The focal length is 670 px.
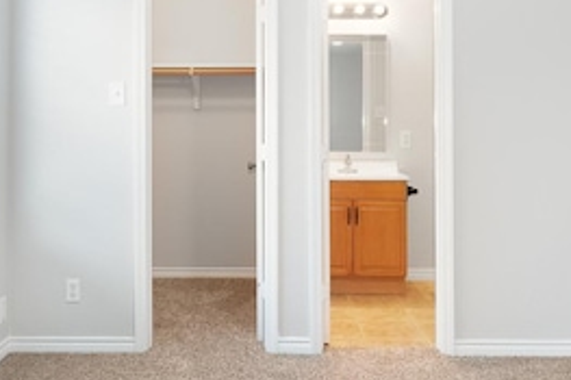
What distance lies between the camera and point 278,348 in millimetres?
3590

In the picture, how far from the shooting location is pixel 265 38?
3457 millimetres

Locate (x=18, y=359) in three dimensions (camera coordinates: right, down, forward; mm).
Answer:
(-1361, 848, 3450)

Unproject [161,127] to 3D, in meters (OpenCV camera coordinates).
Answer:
(-0.97, -0.50, 5.15)

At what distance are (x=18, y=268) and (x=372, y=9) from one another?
124 inches

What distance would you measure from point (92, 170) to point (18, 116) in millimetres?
480

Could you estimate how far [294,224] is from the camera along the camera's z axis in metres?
3.56

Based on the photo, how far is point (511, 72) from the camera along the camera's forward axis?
11.4 feet

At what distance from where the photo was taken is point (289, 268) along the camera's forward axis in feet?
11.8

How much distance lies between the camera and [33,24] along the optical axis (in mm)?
3403

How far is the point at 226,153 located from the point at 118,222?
5.87 feet

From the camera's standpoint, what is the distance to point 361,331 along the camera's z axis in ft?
13.4

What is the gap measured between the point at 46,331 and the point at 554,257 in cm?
268

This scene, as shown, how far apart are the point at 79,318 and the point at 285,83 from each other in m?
1.64

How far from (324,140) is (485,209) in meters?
0.90

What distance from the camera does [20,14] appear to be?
134 inches

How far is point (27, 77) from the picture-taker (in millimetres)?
3428

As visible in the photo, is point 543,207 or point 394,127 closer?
point 543,207

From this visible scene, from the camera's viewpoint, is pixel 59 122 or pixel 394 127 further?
pixel 394 127

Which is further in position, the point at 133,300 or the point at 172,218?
the point at 172,218

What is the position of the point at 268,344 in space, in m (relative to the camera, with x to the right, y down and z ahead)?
(-0.10, 0.79, 3.60)
